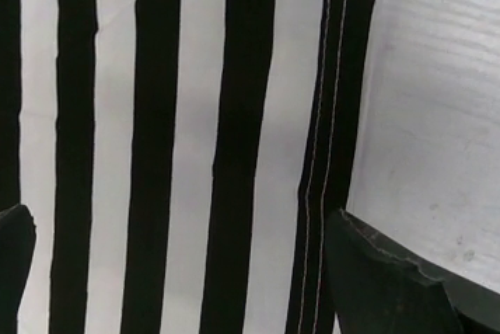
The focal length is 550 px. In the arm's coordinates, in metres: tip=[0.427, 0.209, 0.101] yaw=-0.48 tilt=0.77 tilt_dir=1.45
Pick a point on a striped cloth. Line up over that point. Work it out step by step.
Striped cloth: at (164, 105)
Where the gripper would land: (249, 169)
Error right in the image ≈ -0.038 m
Error up in the image ≈ 0.024 m
Image right, in the arm's axes = (cos(yaw), sin(yaw)) = (cos(-0.48), sin(-0.48)) = (0.887, -0.462)
Image up, in the arm's axes = (-sin(yaw), cos(yaw)) = (0.462, 0.887)
Move = error right × image right + error up × image up = -0.038 × (0.887, -0.462) + 0.024 × (0.462, 0.887) = (-0.023, 0.039) m
Target = tip + move = (0.427, 0.209) + (-0.023, 0.039) = (0.404, 0.248) m
Distance to move = √((-0.023)² + 0.039²) = 0.045 m
Lined up to begin with (within 0.02 m)? 0.045 ≥ 0.02, so no
